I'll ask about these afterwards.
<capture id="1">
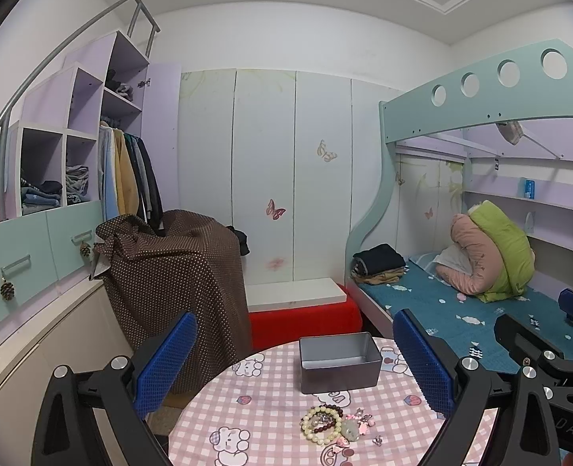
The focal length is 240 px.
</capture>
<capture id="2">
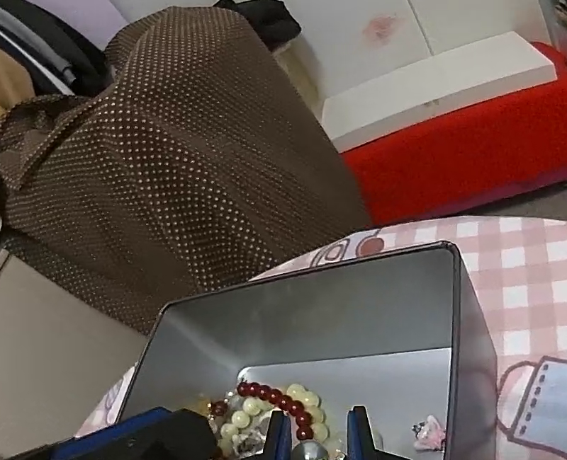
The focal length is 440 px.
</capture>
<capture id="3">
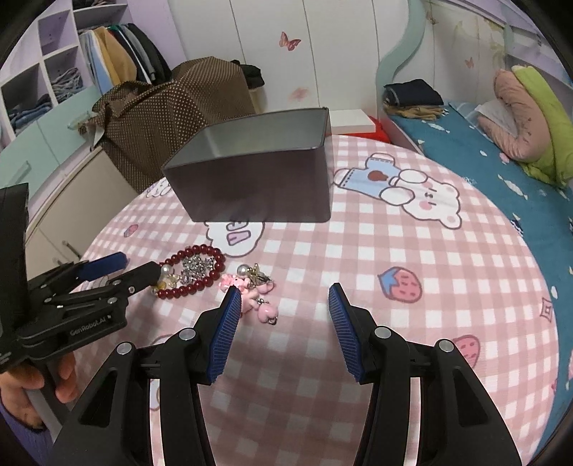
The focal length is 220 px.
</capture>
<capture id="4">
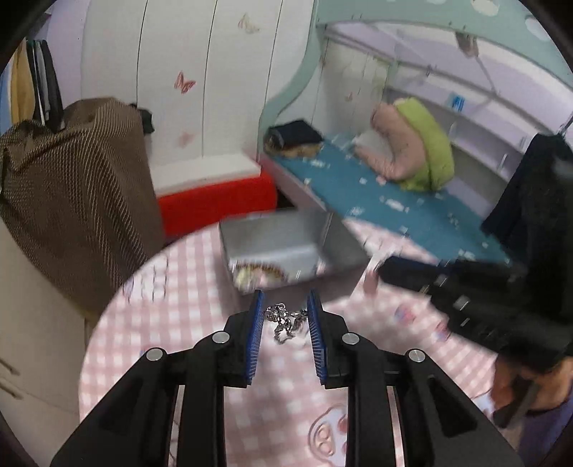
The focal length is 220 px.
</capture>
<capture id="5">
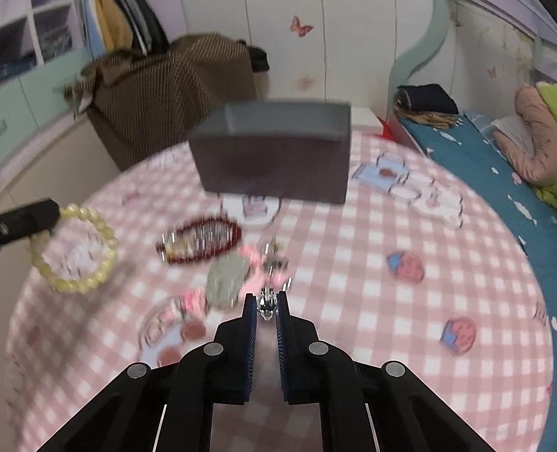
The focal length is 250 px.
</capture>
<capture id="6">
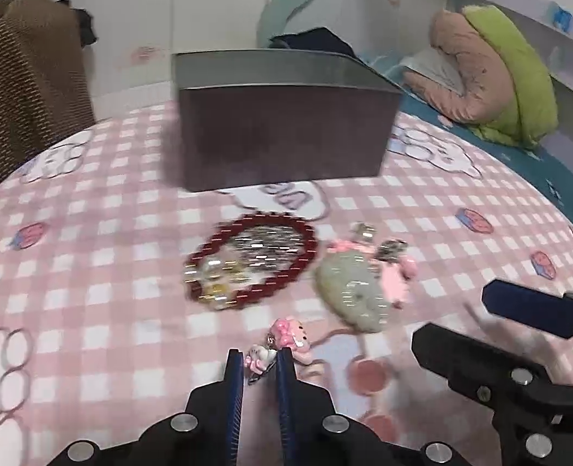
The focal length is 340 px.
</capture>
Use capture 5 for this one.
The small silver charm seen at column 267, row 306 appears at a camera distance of 0.15 m.
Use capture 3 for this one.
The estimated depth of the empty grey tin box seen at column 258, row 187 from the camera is 0.17 m.
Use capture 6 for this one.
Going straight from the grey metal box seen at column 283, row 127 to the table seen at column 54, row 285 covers 0.16 m.
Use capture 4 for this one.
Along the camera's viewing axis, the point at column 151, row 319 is 0.20 m out.
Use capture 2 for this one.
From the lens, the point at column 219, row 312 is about 0.20 m away.
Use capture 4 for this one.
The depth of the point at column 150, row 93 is 0.85 m.
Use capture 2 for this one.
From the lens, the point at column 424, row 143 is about 1.04 m away.
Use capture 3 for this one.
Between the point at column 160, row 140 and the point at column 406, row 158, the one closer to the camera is the point at column 406, row 158.
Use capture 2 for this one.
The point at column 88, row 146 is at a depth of 0.65 m.
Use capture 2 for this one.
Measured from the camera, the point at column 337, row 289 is 0.17 m away.
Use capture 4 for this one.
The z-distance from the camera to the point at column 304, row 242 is 0.31 m.
